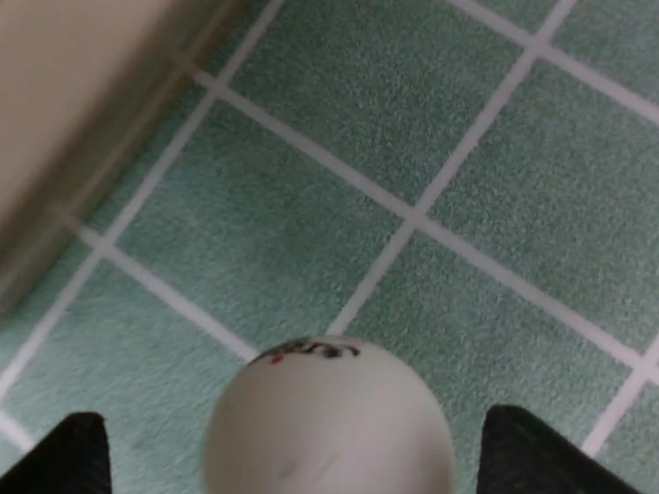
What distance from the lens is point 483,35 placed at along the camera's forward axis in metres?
0.159

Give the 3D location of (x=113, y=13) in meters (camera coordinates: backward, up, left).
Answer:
(-0.071, 0.021, 0.019)

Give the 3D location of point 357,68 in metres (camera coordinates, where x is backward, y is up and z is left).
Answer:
(-0.160, 0.035, -0.005)

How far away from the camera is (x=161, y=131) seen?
16.2 centimetres

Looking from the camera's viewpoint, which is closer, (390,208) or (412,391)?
(412,391)

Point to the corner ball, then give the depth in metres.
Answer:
[328, 450], 0.113 metres

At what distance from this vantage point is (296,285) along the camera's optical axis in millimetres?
155

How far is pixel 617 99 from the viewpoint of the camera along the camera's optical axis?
15.5 cm

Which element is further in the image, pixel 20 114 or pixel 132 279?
pixel 132 279

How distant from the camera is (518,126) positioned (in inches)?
6.12

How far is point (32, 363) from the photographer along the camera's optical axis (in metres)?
0.157

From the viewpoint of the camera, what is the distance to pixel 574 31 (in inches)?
6.19

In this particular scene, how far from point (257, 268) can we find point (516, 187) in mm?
51

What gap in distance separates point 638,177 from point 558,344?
0.111 ft

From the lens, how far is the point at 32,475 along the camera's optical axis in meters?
0.092

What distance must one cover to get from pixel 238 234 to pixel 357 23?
4.8cm

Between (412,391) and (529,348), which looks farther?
(529,348)
